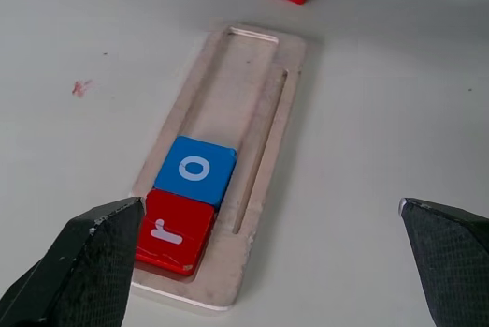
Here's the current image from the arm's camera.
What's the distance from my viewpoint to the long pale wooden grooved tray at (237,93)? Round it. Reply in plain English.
The range from the camera to the long pale wooden grooved tray at (237,93) is 0.20 metres.
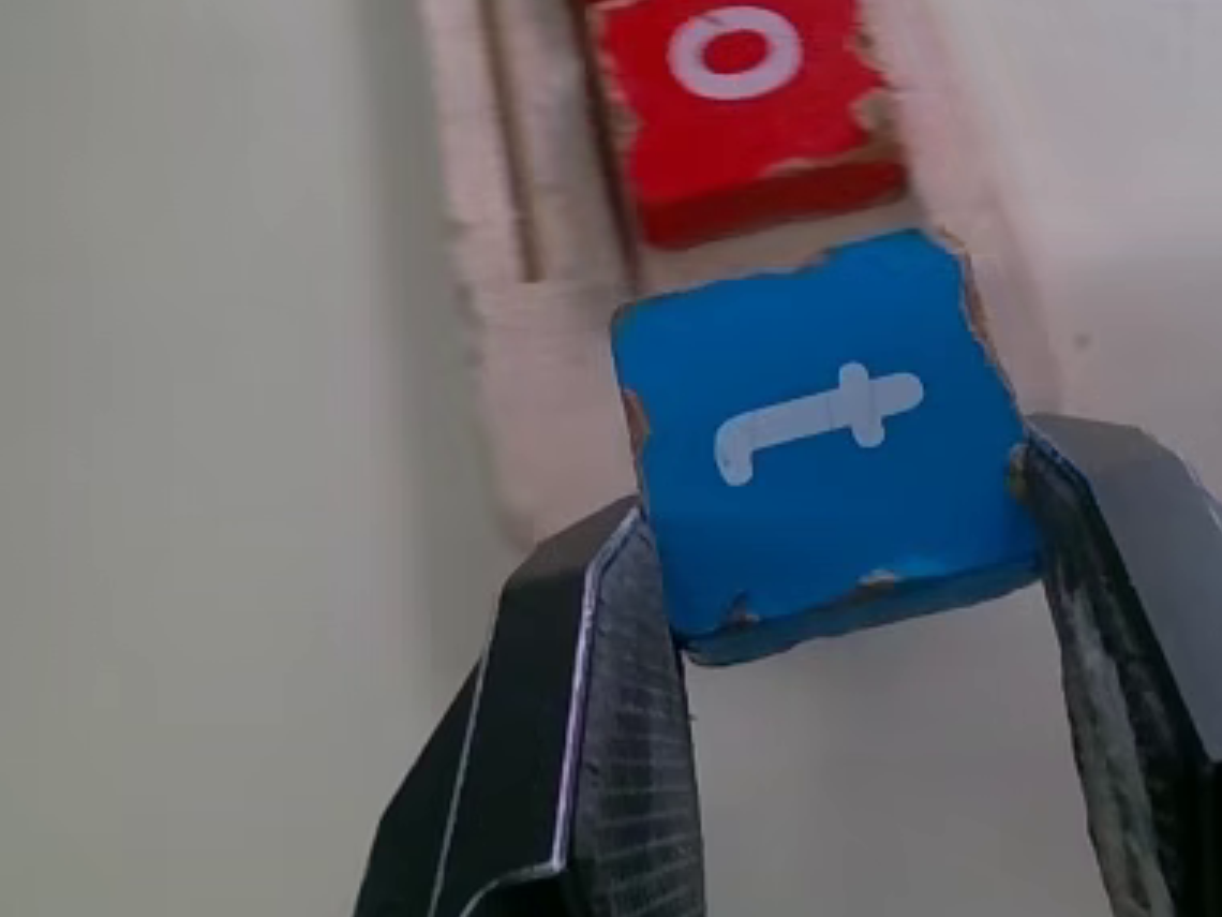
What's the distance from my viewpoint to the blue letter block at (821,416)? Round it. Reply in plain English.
The range from the camera to the blue letter block at (821,416) is 0.10 metres.
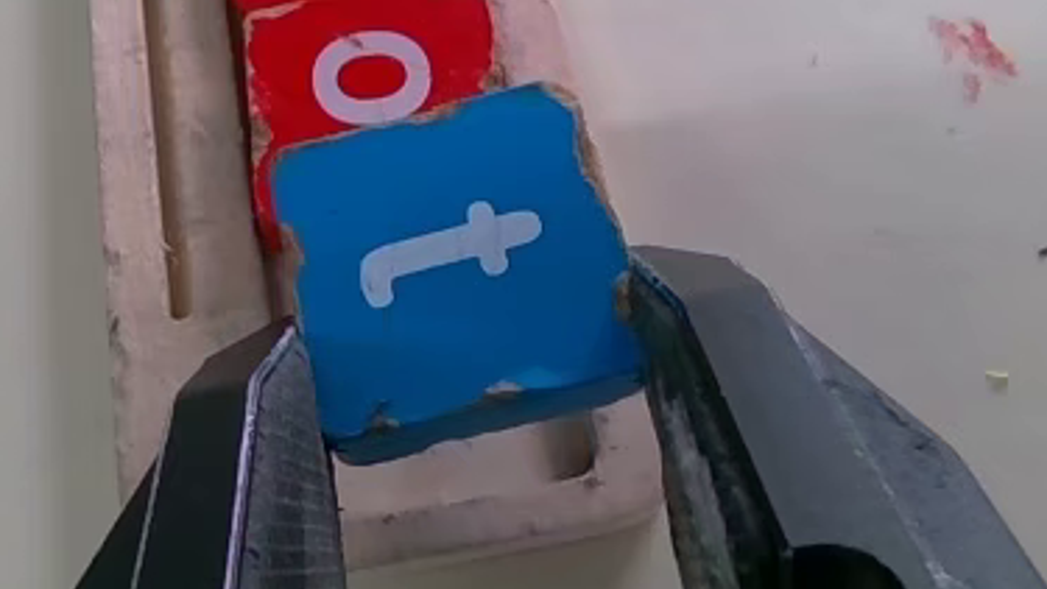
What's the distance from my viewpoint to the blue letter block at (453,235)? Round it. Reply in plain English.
The range from the camera to the blue letter block at (453,235) is 0.10 metres.
